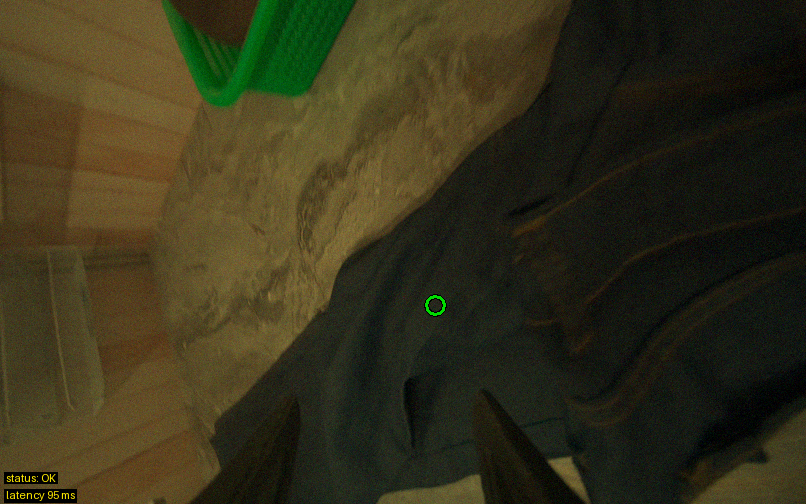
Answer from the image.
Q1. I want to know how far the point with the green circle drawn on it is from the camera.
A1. 18.1 centimeters

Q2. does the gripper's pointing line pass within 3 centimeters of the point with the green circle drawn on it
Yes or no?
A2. no

